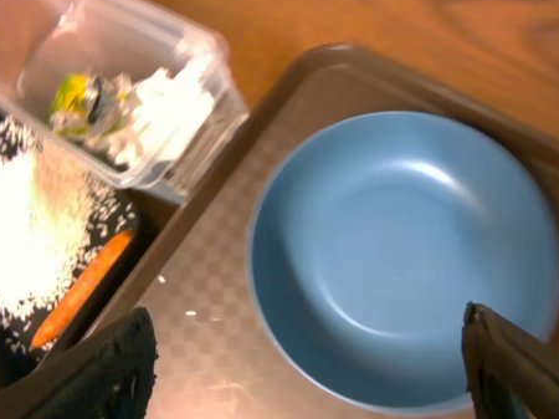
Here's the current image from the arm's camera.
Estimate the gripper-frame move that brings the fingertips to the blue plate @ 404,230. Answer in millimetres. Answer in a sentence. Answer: The gripper should go 81 millimeters right, 87 millimeters down and 205 millimeters forward.
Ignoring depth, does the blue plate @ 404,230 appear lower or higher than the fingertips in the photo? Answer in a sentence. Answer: The blue plate @ 404,230 is higher in the photo.
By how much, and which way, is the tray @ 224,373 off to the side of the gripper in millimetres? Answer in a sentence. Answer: Centering the tool tip on the tray @ 224,373 calls for a sideways translation of 60 millimeters left.
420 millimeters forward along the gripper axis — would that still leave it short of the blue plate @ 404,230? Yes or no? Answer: No
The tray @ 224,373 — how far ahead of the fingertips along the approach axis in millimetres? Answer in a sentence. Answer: Only counting the approach direction, the tray @ 224,373 is forward of the fingertip plane by 156 millimeters.
